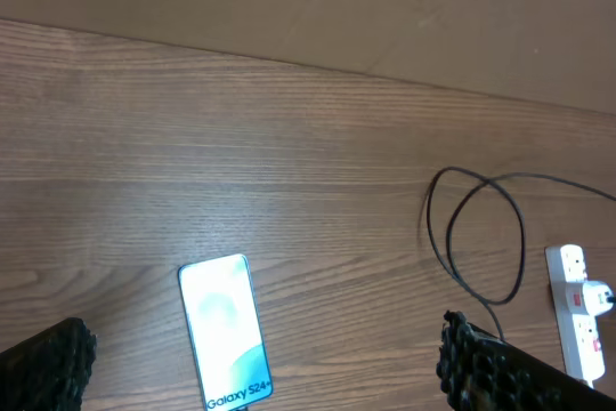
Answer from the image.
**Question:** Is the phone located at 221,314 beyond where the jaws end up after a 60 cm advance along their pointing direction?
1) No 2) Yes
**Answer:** 1

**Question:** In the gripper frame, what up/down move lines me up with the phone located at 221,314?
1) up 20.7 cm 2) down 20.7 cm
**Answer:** 2

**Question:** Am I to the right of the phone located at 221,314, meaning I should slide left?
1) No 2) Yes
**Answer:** 2

